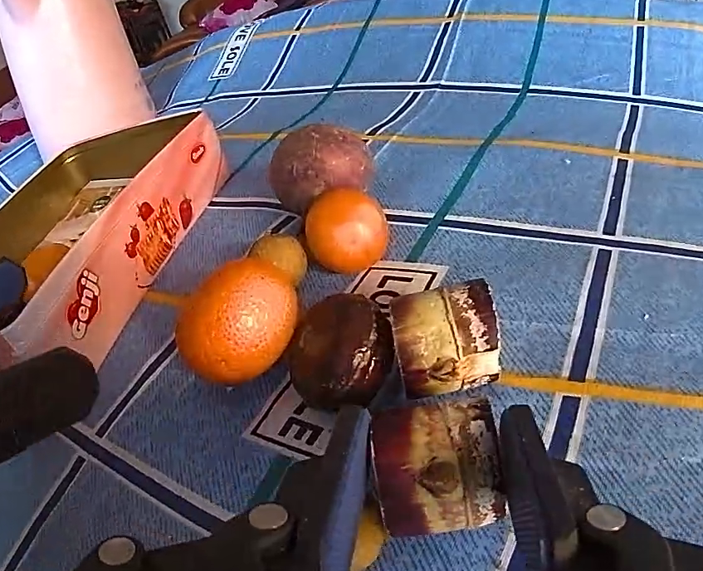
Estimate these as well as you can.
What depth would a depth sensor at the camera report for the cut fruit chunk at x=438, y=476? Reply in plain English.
Its depth is about 10.6 cm.
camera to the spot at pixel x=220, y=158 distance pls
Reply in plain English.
Maybe 31.5 cm.
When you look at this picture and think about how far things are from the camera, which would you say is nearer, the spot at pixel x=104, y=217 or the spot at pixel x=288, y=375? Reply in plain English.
the spot at pixel x=288, y=375
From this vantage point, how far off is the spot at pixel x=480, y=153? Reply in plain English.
Around 26.9 cm.
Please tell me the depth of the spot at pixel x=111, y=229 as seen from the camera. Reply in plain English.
22.4 cm from the camera.
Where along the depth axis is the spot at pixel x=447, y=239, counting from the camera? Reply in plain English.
I'd say 21.9 cm.
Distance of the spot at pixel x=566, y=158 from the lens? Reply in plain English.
The depth is 24.8 cm.
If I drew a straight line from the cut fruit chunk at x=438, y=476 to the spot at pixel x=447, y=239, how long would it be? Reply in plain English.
It's about 13.1 cm.
